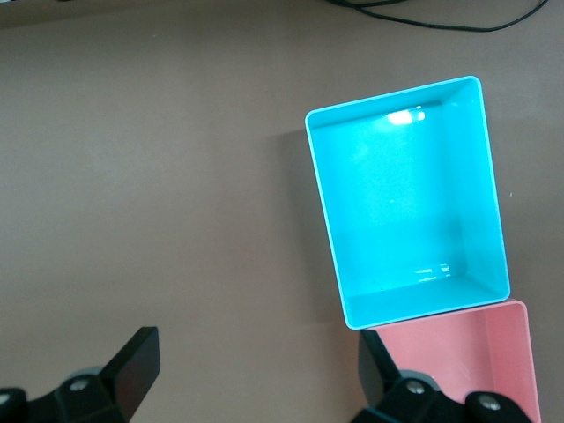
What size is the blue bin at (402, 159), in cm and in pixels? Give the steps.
Physical size ≈ 32.1 cm
Edges: (390, 93), (434, 313)
Size in the image = √((434 − 390)² + (313 − 93)²) = 224 px
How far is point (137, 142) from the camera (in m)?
0.58
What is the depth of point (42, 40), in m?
0.57
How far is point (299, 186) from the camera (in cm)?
57.8
